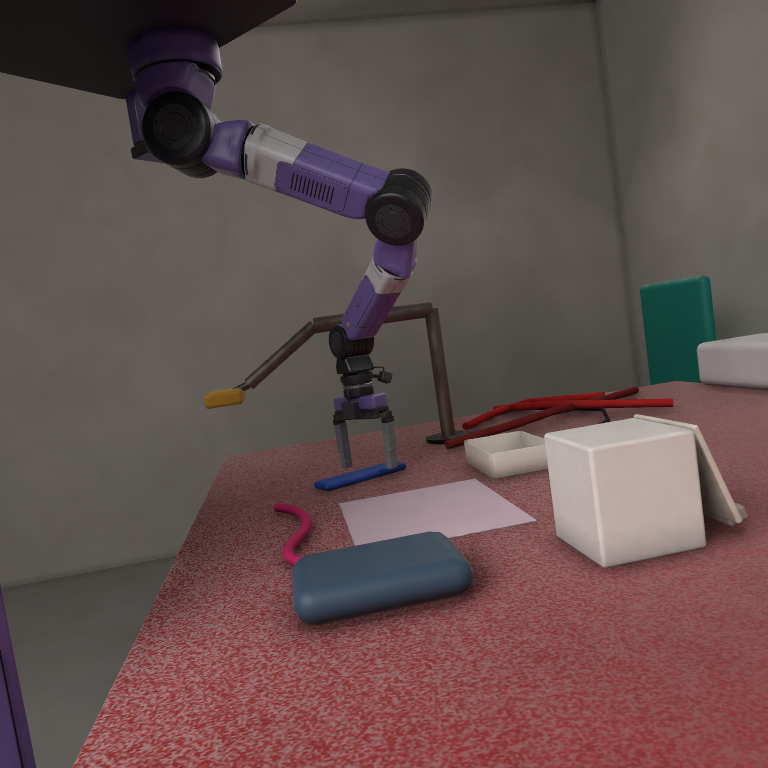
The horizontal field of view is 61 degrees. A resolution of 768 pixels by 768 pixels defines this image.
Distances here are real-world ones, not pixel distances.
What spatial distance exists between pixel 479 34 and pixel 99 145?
2.108m

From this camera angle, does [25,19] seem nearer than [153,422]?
Yes

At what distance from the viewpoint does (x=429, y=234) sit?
3.613 metres

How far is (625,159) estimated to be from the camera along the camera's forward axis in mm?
3633

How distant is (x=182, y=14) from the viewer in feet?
3.329

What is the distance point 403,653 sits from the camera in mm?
613

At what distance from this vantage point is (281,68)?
11.291 ft

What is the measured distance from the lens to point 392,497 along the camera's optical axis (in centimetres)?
118.1

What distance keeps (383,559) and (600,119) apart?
11.991 ft

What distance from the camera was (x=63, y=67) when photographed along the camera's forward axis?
1131 mm

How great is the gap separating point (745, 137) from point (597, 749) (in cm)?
295.4

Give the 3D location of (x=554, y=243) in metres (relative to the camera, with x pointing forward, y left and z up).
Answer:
(3.729, -0.970, 0.799)

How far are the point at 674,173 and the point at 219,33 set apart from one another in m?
2.773

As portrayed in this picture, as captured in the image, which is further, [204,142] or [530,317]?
[530,317]

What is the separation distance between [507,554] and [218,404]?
907 millimetres

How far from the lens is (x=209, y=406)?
1.531 m

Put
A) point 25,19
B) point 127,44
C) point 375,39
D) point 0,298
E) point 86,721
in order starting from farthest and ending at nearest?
1. point 375,39
2. point 0,298
3. point 86,721
4. point 127,44
5. point 25,19

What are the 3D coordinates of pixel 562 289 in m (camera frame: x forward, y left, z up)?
(3.751, -1.022, 0.541)

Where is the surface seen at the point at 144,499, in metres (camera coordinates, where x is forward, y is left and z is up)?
(3.453, 1.262, -0.609)

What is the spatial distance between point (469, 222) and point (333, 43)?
3.889ft

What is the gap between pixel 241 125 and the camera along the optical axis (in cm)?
107.3

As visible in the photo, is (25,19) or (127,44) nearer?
(25,19)

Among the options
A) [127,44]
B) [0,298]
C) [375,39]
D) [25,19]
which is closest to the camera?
[25,19]
